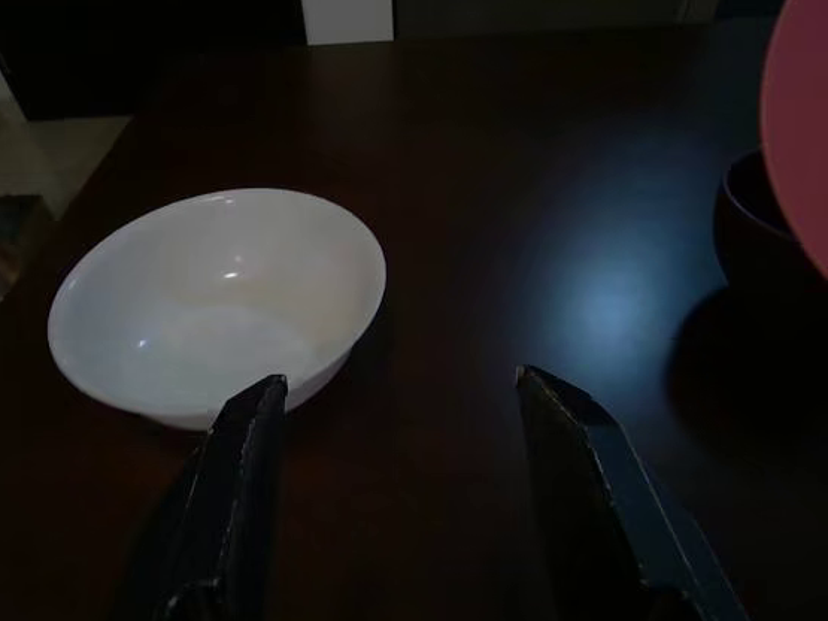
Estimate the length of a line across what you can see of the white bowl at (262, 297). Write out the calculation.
True size ≈ 14.4 cm
Edge pixels: (51, 347), (384, 269)
Size in pixels = √((384 − 51)² + (347 − 269)²) = 342 px
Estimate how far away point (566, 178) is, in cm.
39.7
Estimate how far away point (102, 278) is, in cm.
28.9
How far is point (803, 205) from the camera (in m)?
0.206
